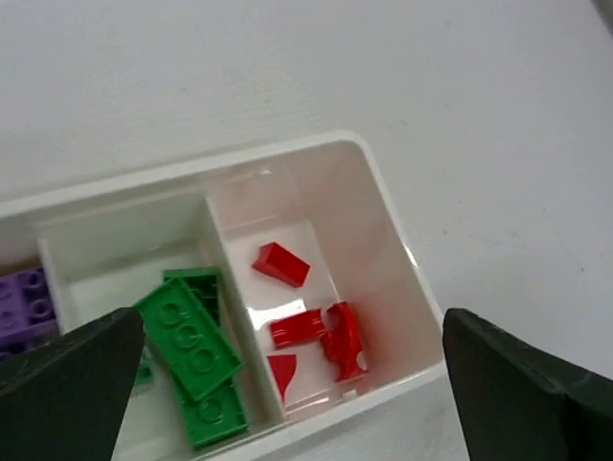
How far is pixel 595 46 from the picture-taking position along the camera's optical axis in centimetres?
52.0

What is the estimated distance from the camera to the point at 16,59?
36.4 centimetres

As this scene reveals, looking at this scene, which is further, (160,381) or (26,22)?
(26,22)

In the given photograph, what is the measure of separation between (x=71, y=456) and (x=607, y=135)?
517 mm

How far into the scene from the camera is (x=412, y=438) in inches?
12.97

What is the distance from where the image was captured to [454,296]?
37.6cm

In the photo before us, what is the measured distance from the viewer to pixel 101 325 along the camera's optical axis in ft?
0.414

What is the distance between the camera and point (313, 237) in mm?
362

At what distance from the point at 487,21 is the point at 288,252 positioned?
1.055ft

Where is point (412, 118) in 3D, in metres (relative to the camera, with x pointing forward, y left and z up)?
(0.427, -0.088, 0.091)

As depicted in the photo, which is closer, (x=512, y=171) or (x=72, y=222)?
(x=72, y=222)

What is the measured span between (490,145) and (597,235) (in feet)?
0.395

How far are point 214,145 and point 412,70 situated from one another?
7.44 inches

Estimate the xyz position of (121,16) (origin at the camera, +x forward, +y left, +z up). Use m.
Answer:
(0.398, 0.139, 0.160)

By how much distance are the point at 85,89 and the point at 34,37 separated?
54mm

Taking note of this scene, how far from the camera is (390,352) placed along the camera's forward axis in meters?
0.305

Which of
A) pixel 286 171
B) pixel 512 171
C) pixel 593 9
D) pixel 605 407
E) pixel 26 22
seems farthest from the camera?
pixel 593 9

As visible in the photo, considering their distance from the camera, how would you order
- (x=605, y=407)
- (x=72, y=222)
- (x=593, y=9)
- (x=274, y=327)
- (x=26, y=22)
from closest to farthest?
(x=605, y=407)
(x=72, y=222)
(x=274, y=327)
(x=26, y=22)
(x=593, y=9)

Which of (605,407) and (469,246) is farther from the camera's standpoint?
(469,246)

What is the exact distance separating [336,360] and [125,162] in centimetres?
19.5

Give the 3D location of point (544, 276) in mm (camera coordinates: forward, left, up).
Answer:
(401, -189, -37)

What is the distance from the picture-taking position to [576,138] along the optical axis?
1.530ft

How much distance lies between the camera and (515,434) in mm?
97
